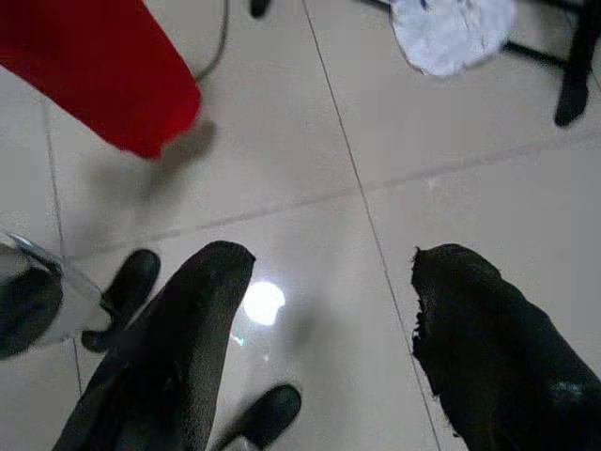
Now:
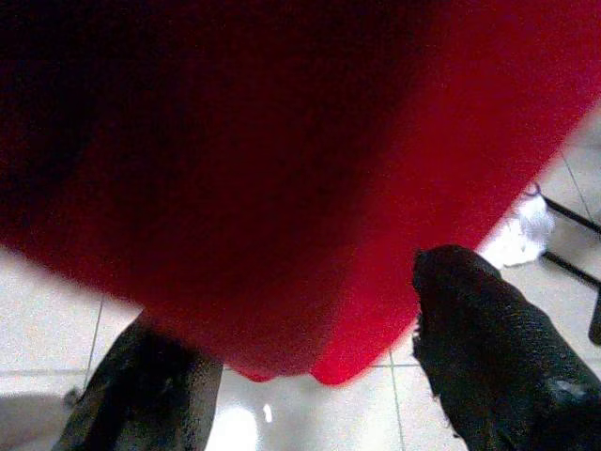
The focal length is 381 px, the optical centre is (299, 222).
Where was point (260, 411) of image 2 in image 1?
hidden
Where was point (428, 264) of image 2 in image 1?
on the gripper
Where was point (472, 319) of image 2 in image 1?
on the gripper
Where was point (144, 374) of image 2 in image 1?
on the gripper
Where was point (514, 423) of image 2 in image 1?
on the gripper
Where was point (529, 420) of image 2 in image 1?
on the gripper
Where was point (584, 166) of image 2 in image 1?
out of view
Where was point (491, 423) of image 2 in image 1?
on the gripper
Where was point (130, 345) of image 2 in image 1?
on the gripper
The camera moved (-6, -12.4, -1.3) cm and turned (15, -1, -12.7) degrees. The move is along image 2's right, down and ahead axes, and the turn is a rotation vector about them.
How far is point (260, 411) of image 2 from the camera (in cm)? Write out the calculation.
Match in image 1: hidden, so can't triangulate
Depth by eye ≈ 72.1 cm
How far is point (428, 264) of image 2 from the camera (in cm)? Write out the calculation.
Match in image 1: it moves with the camera, so can't triangulate
Depth by eye ≈ 8.8 cm
